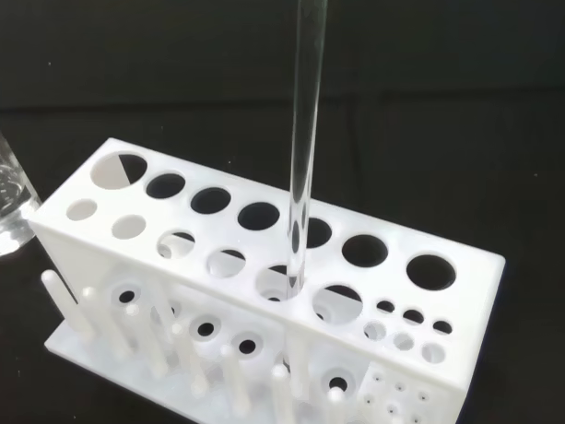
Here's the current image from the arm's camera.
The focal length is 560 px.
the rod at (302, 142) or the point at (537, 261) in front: rod at (302, 142)
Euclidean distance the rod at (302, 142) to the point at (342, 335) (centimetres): 8.8
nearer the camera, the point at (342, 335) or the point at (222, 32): point at (342, 335)
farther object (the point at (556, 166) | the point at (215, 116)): point at (215, 116)
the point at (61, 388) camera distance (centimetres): 32.3
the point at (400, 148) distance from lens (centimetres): 43.8
